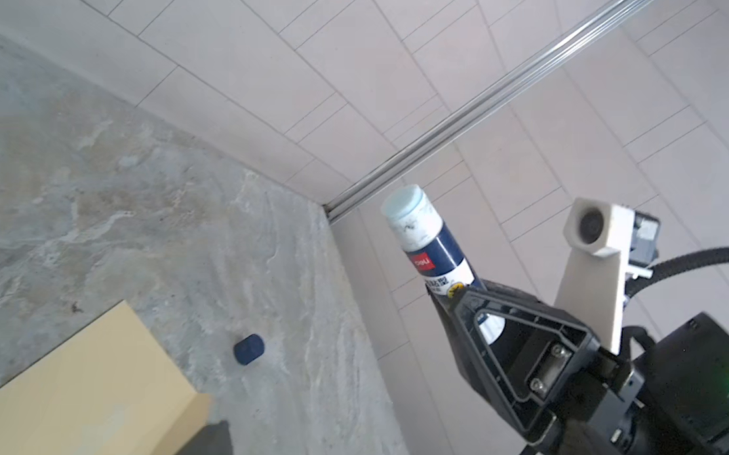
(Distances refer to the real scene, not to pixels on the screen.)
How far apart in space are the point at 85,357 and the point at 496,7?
699mm

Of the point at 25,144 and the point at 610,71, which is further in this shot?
the point at 610,71

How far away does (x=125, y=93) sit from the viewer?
606mm

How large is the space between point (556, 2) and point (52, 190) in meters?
0.775

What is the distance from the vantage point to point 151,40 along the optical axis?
1.842 feet

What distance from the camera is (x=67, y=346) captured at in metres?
0.380

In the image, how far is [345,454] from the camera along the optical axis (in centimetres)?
60.5

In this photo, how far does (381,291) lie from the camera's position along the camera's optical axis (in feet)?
2.969

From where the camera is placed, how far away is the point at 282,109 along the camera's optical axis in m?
0.723

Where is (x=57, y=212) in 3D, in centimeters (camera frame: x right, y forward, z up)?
(-28.3, 43.2, 1.6)

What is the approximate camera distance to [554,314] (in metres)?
0.240

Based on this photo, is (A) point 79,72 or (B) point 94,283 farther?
(A) point 79,72

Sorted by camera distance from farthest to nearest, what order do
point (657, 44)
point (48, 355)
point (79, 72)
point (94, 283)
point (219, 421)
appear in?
point (657, 44), point (79, 72), point (219, 421), point (94, 283), point (48, 355)

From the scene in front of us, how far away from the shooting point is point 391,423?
2.422 ft

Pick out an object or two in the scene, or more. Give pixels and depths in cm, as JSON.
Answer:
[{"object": "small dark blue cap", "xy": [250, 349], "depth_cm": 52.0}]

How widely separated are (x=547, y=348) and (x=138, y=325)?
372 mm

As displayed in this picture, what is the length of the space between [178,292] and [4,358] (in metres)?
0.174

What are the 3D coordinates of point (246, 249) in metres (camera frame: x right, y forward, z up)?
(-0.165, 0.644, -0.027)
